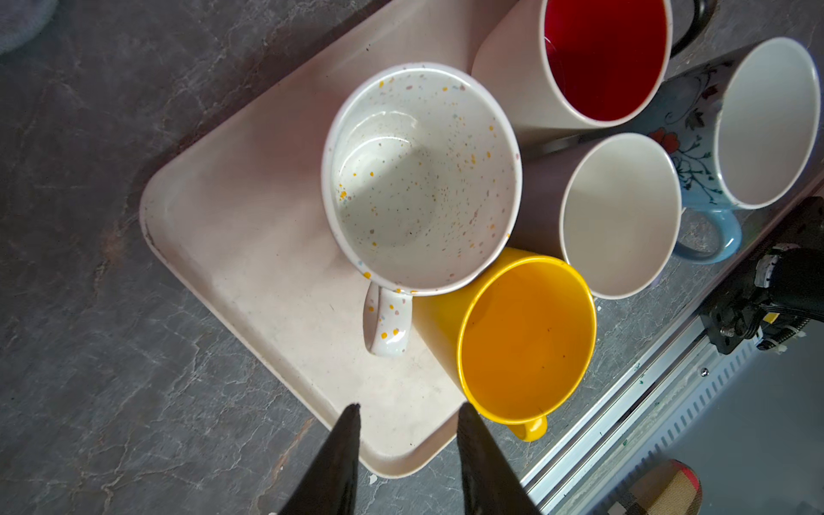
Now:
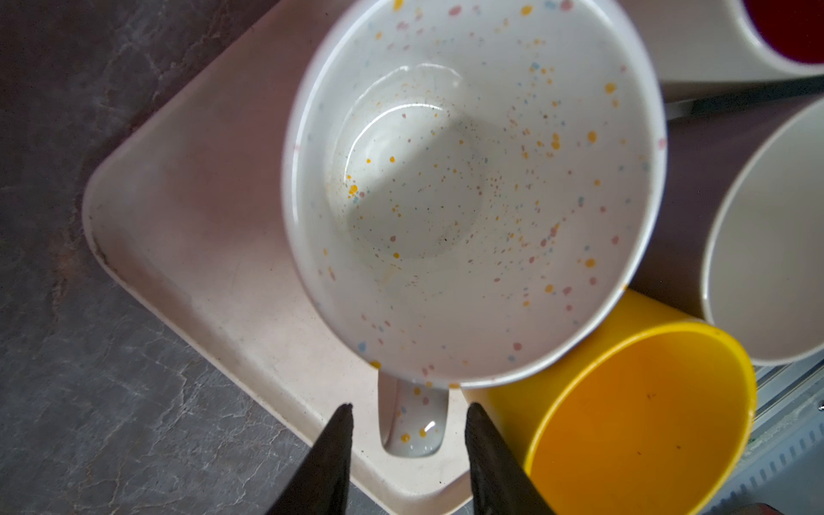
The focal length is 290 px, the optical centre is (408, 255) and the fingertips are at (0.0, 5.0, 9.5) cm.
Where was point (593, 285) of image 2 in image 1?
[493, 237]
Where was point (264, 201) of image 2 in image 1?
[275, 201]
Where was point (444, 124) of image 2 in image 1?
[408, 151]
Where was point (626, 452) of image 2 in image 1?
[535, 368]
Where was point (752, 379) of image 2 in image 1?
[589, 295]
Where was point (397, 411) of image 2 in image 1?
[378, 318]
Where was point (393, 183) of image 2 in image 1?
[372, 191]
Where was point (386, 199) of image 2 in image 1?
[366, 202]
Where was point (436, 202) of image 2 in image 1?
[403, 205]
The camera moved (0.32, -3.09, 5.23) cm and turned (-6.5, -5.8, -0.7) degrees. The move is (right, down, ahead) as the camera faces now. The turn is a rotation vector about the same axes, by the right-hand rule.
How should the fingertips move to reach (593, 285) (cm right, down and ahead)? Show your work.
Same point in image 1: (493, 237)
Lens distortion: small
Corrected for the turn = (493, 237) rotated by (6.5, 5.8, 0.7) degrees = (528, 204)
Parallax in y = 204 - 285 = -81 px
Pixels from centre = 204 - 255 = -51 px
Depth = (focal length * move down - pixels from centre * move ahead) / parallax = (290 * (-3.09) - (-51) * 5.23) / (-81) = (-896.1 - (-266.73)) / (-81) = -629.37 / (-81) = 7.8 cm
Right of the camera = (x - centre x) * depth / focal length = (593 - 408) * 7.8 / 290 = 5.0 cm
Down from the camera = (y - centre y) * depth / focal length = (285 - 255) * 7.8 / 290 = 0.8 cm
Offset = (right, down, depth) - fingertips = (5.0, 0.8, 7.8) - (0.0, 5.0, 9.5) = (5.0, -4.2, -1.7) cm
Between the fingers? no
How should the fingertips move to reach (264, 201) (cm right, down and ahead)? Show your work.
Same point in image 1: (275, 201)
Lens distortion: small
Corrected for the turn = (275, 201) rotated by (6.5, 5.8, 0.7) degrees = (307, 168)
Parallax in x = 307 - 264 = 43 px
Pixels from centre = 307 - 408 = -101 px
Depth = (focal length * move right - pixels from centre * move ahead) / parallax = (290 * 0.32 - (-101) * 5.23) / 43 = (92.8 - (-528.23)) / 43 = 621.03 / 43 = 14.4 cm
Right of the camera ≈ -7.2 cm
Down from the camera ≈ -2.5 cm
Offset = (right, down, depth) - fingertips = (-7.2, -2.5, 14.4) - (0.0, 5.0, 9.5) = (-7.2, -7.5, 4.9) cm
Between the fingers? no
